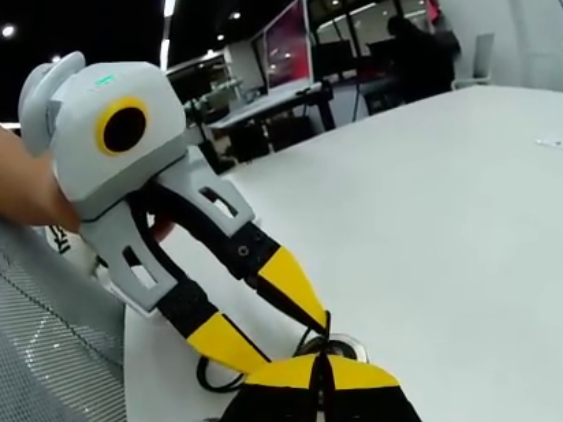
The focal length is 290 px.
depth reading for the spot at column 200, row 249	33.5 centimetres.
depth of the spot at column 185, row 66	404.9 centimetres.
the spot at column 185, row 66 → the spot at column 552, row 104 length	471.7 centimetres.
